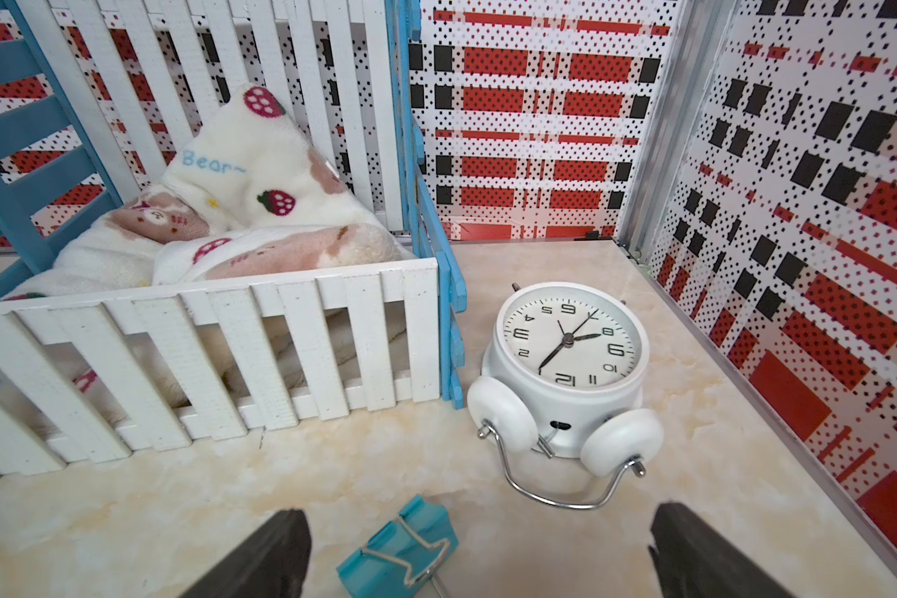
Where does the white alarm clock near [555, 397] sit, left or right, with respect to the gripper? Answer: right
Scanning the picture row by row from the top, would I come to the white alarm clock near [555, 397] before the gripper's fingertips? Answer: yes
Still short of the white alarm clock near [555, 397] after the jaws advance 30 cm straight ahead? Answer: no
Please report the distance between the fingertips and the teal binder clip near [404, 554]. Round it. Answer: 10 cm
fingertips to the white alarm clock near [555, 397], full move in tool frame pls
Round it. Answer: 4 cm right, 4 cm down and 11 cm forward
